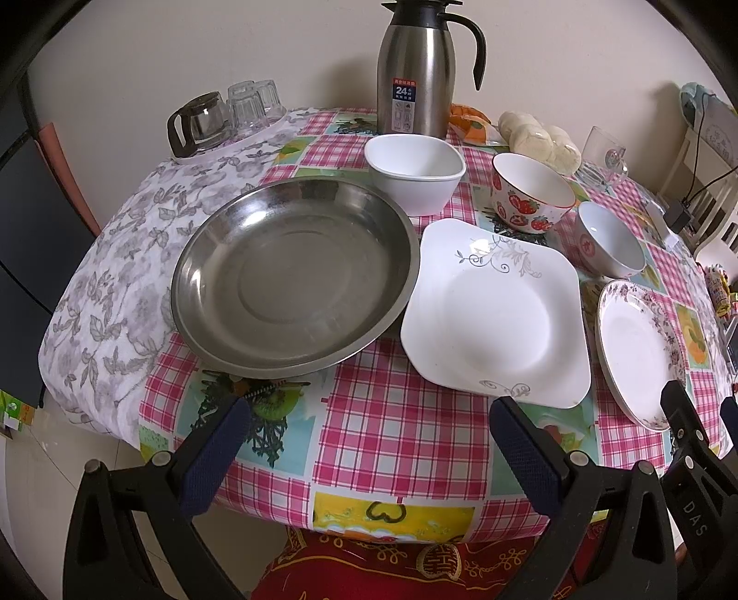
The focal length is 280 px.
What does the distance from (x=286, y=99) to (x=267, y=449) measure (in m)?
0.699

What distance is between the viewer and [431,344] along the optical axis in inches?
8.17

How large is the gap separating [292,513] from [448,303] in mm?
210

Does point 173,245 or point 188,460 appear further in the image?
point 173,245

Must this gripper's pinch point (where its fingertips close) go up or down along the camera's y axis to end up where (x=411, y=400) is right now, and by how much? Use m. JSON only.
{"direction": "down", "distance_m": 0.027}

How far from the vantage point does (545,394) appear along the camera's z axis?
180 millimetres

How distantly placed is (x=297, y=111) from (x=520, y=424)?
69.2 centimetres

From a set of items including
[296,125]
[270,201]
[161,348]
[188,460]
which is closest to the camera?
[188,460]

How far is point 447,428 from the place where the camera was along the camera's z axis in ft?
0.619

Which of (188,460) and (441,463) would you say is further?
(441,463)

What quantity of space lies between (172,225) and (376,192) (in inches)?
11.31

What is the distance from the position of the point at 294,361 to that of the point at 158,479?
0.543 ft

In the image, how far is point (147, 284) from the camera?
0.868 ft

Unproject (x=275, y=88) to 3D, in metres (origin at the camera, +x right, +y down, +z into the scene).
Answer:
(-0.198, -0.491, 0.435)

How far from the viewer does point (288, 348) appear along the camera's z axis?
8.89 inches

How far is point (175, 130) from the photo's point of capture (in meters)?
0.346

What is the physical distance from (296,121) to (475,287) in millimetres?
503

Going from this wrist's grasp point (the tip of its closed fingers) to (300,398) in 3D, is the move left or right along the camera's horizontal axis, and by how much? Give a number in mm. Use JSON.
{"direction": "left", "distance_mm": 49}

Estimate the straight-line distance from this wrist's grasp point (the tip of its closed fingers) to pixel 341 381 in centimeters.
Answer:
8.4

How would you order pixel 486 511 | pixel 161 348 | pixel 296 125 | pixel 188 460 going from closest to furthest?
1. pixel 188 460
2. pixel 486 511
3. pixel 161 348
4. pixel 296 125

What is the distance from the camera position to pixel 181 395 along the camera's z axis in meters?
0.194

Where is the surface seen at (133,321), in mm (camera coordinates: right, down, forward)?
(-264, 4, 239)

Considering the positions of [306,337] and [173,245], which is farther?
[173,245]

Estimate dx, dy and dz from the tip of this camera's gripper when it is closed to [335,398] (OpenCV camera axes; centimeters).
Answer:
(-2.4, 2.5, 7.1)

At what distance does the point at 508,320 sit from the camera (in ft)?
0.760

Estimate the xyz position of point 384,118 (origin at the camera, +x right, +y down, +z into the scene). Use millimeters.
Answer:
(28, -328, 383)

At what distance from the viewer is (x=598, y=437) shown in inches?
6.88
